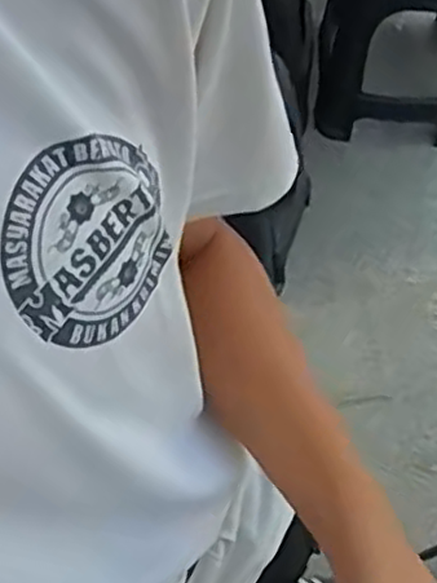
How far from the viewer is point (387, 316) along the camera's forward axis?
68.53 inches

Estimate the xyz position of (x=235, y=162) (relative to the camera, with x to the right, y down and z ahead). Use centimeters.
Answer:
(0.9, -5.9, 36.0)

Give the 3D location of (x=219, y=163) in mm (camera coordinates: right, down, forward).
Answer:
(1, -58, 358)

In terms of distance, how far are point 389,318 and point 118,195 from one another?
154.1 centimetres

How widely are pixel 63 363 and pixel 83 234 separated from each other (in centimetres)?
4.4

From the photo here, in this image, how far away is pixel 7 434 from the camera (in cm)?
24.9

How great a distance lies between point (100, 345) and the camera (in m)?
0.269

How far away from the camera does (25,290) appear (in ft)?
0.787

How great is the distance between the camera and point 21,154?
231 mm

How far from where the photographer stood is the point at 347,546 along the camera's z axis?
1.212 ft

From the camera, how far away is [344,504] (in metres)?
0.373

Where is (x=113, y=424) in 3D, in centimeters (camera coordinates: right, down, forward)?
(-4.2, 5.3, 29.5)

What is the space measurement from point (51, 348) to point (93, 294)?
0.024 metres

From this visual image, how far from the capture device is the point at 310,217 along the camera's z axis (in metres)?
1.879

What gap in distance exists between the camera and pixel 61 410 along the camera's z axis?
262mm
